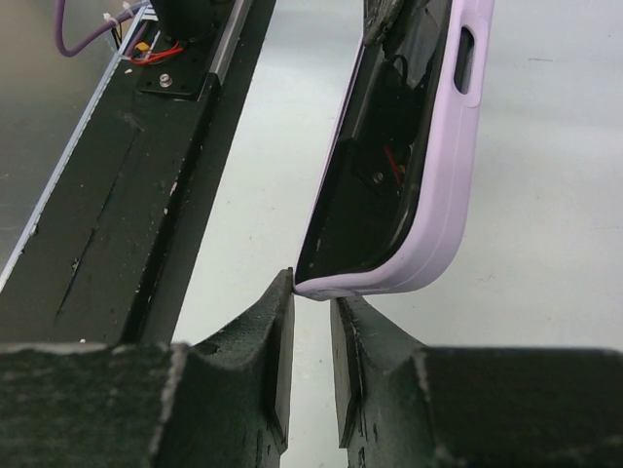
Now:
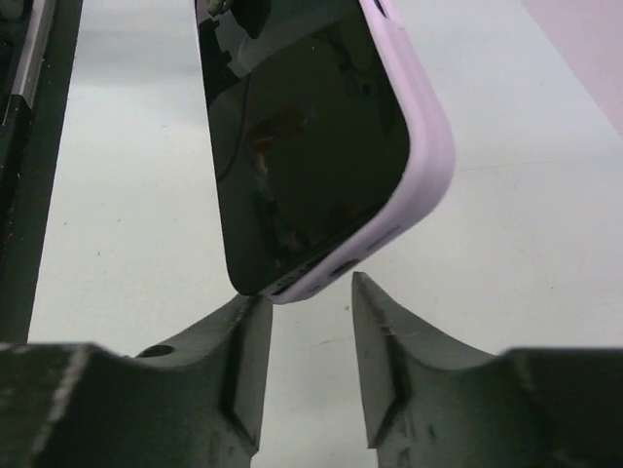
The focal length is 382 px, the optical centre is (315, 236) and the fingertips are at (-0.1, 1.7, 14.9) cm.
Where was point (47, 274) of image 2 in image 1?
[206, 249]
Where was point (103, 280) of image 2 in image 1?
[248, 264]
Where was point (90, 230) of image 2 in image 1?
[247, 213]
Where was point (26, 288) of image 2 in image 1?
[188, 258]
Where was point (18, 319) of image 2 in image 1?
[177, 288]
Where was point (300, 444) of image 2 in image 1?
out of view
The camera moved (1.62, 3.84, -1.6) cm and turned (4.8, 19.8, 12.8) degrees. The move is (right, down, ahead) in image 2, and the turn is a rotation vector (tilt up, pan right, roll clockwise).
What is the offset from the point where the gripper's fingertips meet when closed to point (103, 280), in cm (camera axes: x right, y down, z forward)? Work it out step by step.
In image 1: (248, 264)
Lens distortion: small
With the camera's turn undone = (248, 264) rotated by (-4.8, -19.8, -12.8) degrees = (110, 335)
Parallax in y = 335 - 280 = 55 px
Pixels from centre = 335 - 236 = 99 px
Depth = (focal length * move down - pixels from centre * move ahead) / parallax = (382 * 3.84 - 99 * (-1.6)) / 55 = (1466.88 - (-158.4)) / 55 = 1625.28 / 55 = 29.6 cm
Right of the camera ~ -16.6 cm
Down from the camera ~ 3.4 cm
From the fingertips = (right, down, depth) - fingertips = (-16.6, 3.4, 29.6) - (-0.1, 1.7, 14.9) = (-16.5, 1.7, 14.7) cm
Between the fingers? no
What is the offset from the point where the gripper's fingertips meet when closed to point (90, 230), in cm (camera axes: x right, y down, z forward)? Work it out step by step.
In image 1: (247, 213)
Lens distortion: small
With the camera's turn undone = (247, 213) rotated by (-4.8, -19.8, -12.8) degrees = (96, 278)
Parallax in y = 278 - 230 = 48 px
Pixels from centre = 278 - 236 = 42 px
Depth = (focal length * move down - pixels from centre * move ahead) / parallax = (382 * 3.84 - 42 * (-1.6)) / 48 = (1466.88 - (-67.2)) / 48 = 1534.08 / 48 = 32.0 cm
Right of the camera ~ -19.1 cm
Down from the camera ~ -0.5 cm
From the fingertips = (right, down, depth) - fingertips = (-19.1, -0.5, 32.0) - (-0.1, 1.7, 14.9) = (-19.0, -2.2, 17.1) cm
Between the fingers? no
